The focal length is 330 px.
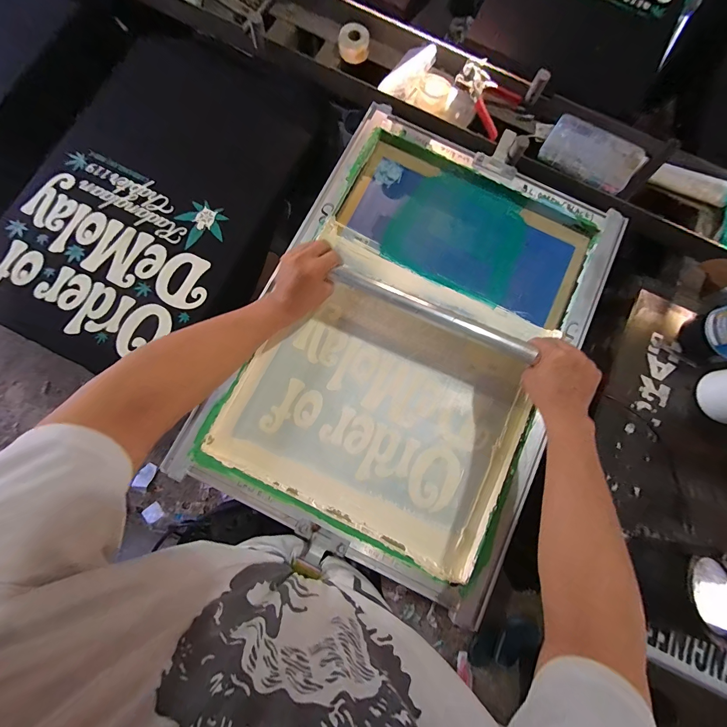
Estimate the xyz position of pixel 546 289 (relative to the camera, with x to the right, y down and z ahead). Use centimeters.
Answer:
(34.3, -13.9, 61.5)

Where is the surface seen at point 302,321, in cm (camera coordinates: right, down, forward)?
(-10.7, -7.4, 57.8)

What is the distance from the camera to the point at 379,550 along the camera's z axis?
498 mm

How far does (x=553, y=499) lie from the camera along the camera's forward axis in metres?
0.38

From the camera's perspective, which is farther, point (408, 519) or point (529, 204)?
point (529, 204)

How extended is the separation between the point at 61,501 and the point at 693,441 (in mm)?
841

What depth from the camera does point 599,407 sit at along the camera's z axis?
58.0 cm

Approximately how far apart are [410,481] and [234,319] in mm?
364

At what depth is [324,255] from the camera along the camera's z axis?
0.45 m

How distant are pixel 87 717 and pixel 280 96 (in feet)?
3.30

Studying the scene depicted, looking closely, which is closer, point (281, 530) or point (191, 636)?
point (191, 636)

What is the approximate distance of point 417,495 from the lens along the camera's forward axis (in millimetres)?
532

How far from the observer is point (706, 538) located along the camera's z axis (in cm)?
51.9

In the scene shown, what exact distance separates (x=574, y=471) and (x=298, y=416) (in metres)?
0.39

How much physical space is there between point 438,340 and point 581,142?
19.86 inches

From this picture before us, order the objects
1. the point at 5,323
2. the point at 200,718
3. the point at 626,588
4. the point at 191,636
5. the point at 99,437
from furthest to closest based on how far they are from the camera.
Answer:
the point at 5,323, the point at 626,588, the point at 99,437, the point at 191,636, the point at 200,718

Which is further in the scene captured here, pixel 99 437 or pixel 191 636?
pixel 99 437

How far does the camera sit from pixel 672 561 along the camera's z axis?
1.460 feet

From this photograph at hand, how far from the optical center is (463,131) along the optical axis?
0.66 m

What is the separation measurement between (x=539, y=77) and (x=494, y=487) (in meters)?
0.78

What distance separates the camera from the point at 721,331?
0.53m

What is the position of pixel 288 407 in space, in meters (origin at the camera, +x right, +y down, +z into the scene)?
(-0.126, 0.074, 0.551)

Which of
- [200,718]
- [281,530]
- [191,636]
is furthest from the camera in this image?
[281,530]
